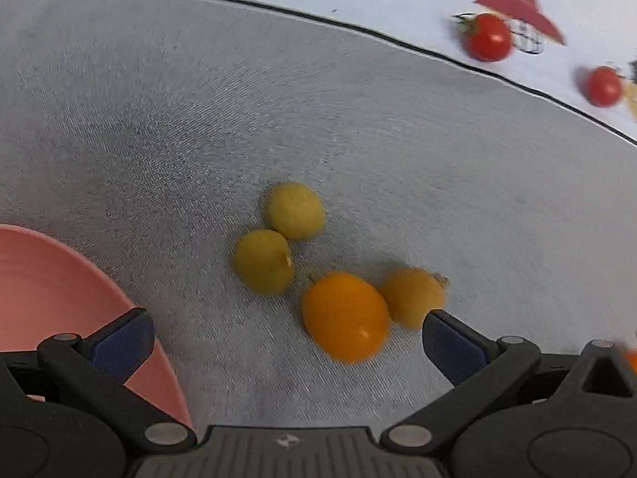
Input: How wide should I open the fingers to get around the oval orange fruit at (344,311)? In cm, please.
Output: My estimate is 4.1 centimeters.
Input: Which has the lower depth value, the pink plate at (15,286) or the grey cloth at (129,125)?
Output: The pink plate, I think.
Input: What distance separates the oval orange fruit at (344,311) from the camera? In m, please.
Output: That's 0.169 meters.
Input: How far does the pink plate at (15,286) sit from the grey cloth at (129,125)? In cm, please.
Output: Looks like 10.4 centimeters.
